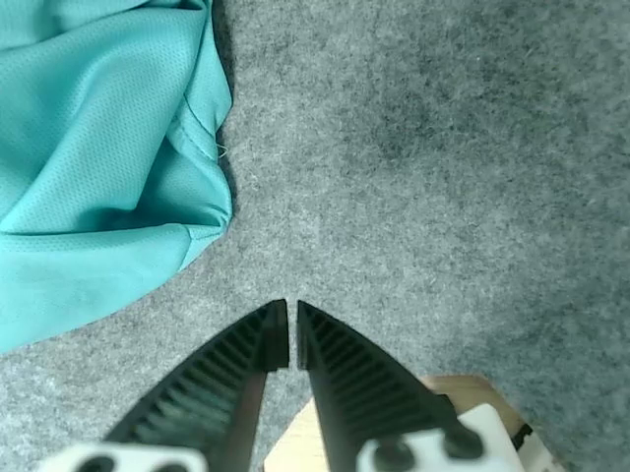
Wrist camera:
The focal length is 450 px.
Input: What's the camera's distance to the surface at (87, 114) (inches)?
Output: 7.4 in from the camera.
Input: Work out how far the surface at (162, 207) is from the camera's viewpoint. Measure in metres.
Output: Depth: 0.216 m.
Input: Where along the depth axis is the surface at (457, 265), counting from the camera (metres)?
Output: The camera is 0.220 m from the surface at (457, 265).
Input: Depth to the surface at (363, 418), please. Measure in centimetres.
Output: Somewhere near 8.7 cm.
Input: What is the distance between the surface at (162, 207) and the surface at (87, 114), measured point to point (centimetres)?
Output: My estimate is 5.2 cm.
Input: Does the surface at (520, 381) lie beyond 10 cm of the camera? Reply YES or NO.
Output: YES
